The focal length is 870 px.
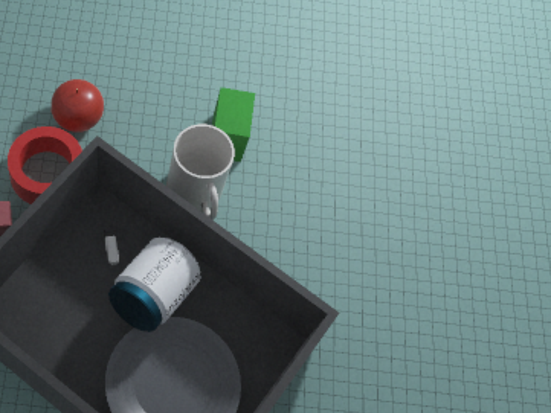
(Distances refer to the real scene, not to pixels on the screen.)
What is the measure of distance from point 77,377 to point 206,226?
0.267 m

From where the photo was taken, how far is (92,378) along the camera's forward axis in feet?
3.760

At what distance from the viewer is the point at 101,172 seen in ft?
4.023

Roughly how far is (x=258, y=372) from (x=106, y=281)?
0.246 metres

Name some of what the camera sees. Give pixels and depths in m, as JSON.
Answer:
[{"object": "jar", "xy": [154, 284], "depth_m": 1.116}, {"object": "block", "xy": [235, 118], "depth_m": 1.269}, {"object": "plate", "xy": [173, 386], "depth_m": 1.161}, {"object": "mug", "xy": [205, 160], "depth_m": 1.301}]

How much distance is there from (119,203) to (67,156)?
10.5cm

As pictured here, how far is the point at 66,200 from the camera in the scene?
1.188 m

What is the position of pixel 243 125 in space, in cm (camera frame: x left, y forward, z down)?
(4.7, 126.6, -11.8)

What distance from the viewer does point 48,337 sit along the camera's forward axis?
3.792 feet

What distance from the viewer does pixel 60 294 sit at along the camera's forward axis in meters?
1.184

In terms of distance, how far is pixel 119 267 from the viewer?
121.8 centimetres

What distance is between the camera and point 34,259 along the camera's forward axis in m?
1.196

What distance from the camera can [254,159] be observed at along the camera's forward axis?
1.338 metres

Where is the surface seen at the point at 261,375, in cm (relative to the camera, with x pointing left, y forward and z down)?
(2.0, 119.7, 23.1)
